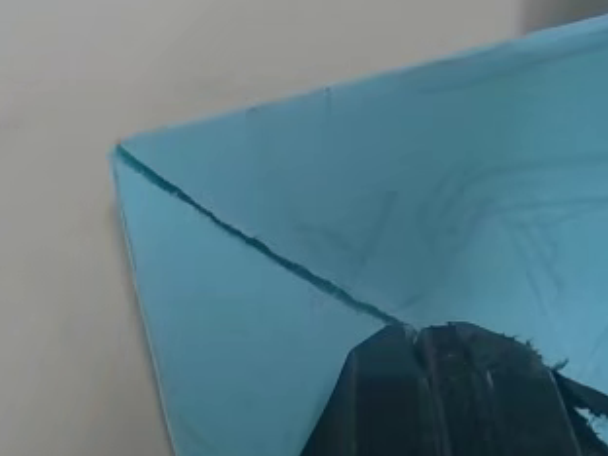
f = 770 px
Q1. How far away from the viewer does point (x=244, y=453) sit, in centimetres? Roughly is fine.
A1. 8

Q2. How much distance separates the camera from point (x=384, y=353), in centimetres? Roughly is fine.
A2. 8

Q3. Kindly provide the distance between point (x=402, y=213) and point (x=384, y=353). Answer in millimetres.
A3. 32

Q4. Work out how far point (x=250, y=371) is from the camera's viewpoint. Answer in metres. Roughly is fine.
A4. 0.09

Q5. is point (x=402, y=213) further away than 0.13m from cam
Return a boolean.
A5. False

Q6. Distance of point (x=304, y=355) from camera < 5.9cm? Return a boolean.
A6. False

